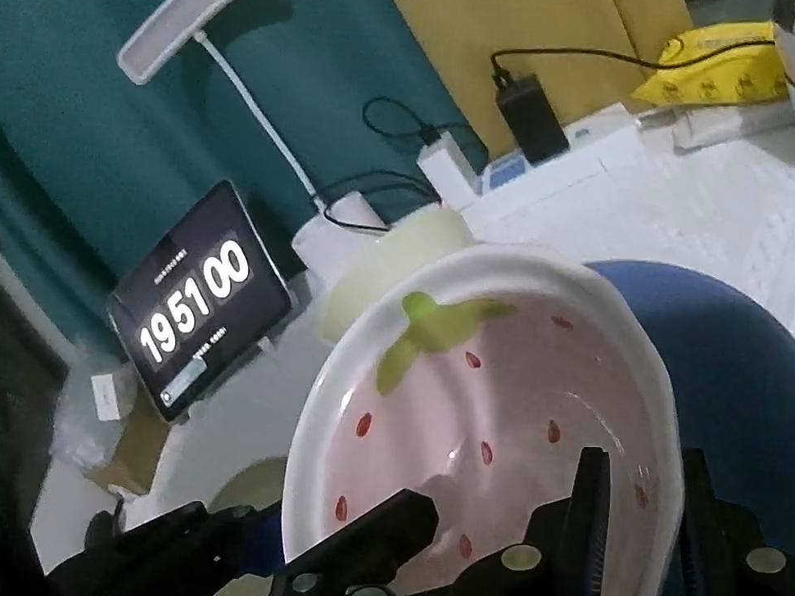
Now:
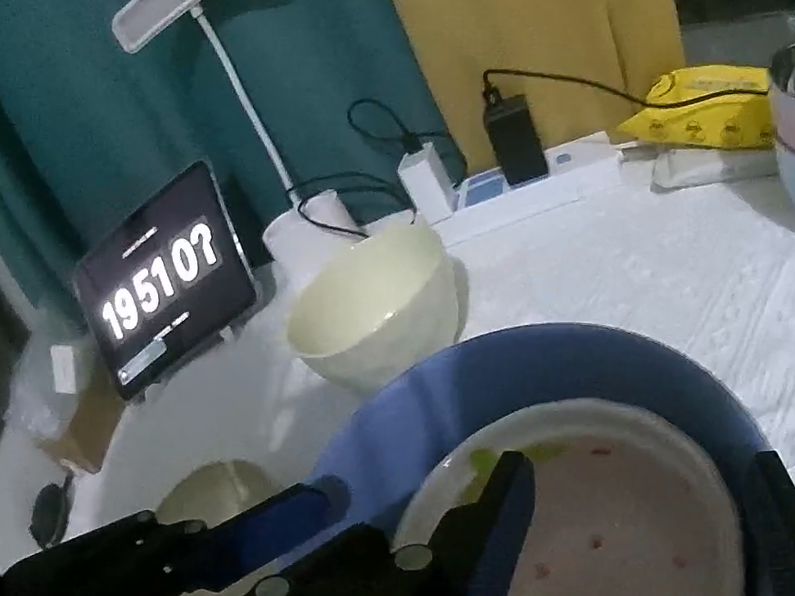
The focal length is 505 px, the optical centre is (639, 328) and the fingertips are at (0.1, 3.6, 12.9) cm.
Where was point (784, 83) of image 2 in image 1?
[790, 26]
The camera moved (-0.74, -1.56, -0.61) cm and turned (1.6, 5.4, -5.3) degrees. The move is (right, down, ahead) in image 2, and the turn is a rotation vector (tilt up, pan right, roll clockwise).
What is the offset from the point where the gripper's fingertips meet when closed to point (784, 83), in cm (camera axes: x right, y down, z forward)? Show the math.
Same point in image 1: (790, 26)
Lens distortion: too large to triangulate
Depth by eye ≈ 26.5 cm
Right of the camera ≈ 8.6 cm
Down from the camera ≈ -14.5 cm
From the fingertips = (right, down, depth) - fingertips = (8.6, -14.5, 26.5) - (0.1, 3.6, 12.9) = (8.5, -18.1, 13.6) cm
Would the fingertips close on that exact spot? no
